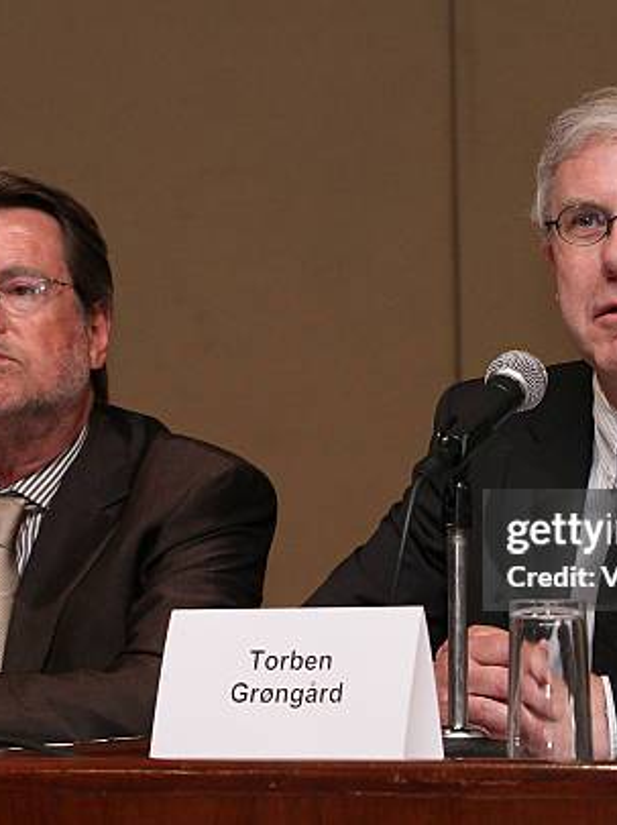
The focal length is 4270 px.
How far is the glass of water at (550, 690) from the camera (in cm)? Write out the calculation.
Edge pixels: (551, 599), (550, 761)
True span across the view ≈ 15.5 cm
Span in pixels = √((551 − 550)² + (761 − 599)²) = 162 px
Distance from the camera = focal length × true span / span in pixels = 4270 × 15.5 / 162 = 408.5 cm
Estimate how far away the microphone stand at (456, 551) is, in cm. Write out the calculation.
Edge pixels: (454, 476), (489, 757)
True span across the view ≈ 29.5 cm
Span in pixels = √((489 − 454)² + (757 − 476)²) = 283 px
Distance from the camera = focal length × true span / span in pixels = 4270 × 29.5 / 283 = 445.1 cm
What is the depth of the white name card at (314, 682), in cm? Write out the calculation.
Edge pixels: (157, 682), (436, 682)
True span across the view ≈ 26.4 cm
Span in pixels = 436 − 157 = 279 px
Distance from the camera = focal length × true span / span in pixels = 4270 × 26.4 / 279 = 404.0 cm
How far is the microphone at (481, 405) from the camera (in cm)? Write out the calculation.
Edge pixels: (415, 471), (548, 370)
True span across the view ≈ 17.7 cm
Span in pixels = √((548 − 415)² + (471 − 370)²) = 167 px
Distance from the camera = focal length × true span / span in pixels = 4270 × 17.7 / 167 = 452.6 cm
